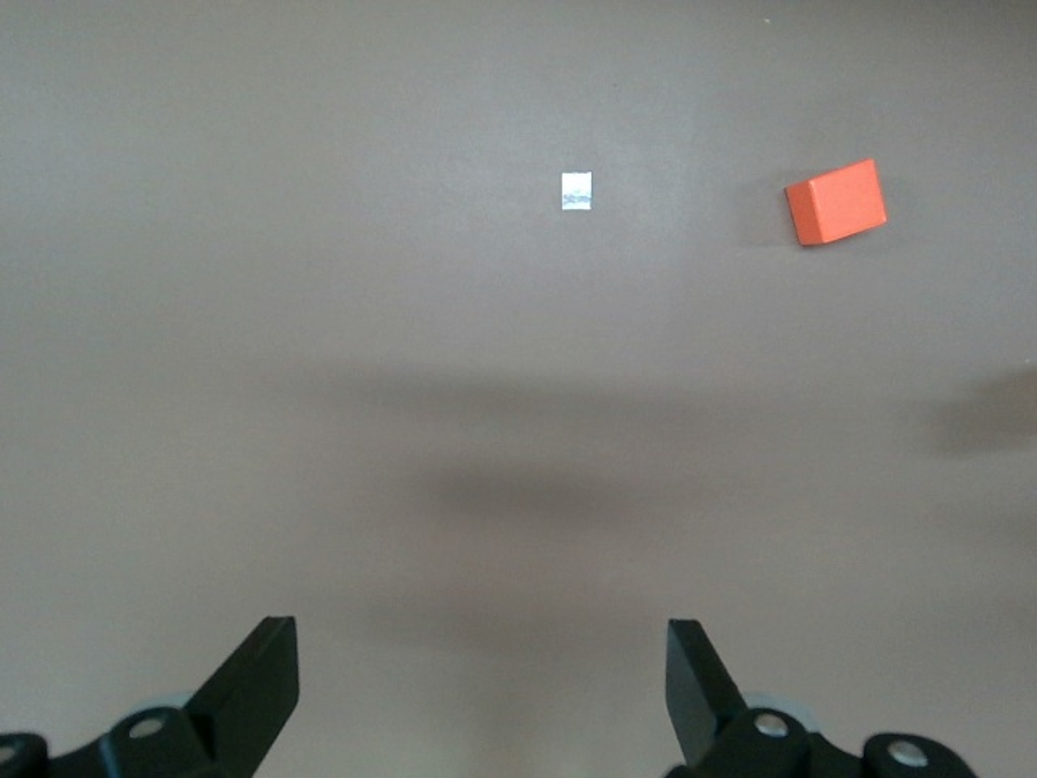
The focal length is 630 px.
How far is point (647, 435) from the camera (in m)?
0.560
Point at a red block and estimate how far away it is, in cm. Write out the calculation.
Location: (836, 203)
Edges: (827, 172), (848, 236)
Apparent size = sqrt((848 - 827)^2 + (236 - 172)^2) = 67 px
True size: about 5.1 cm
Depth = focal length * true size / apparent size = 630 * 5.1 / 67 = 48.0 cm
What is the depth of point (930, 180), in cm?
50.7
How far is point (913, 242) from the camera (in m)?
0.518
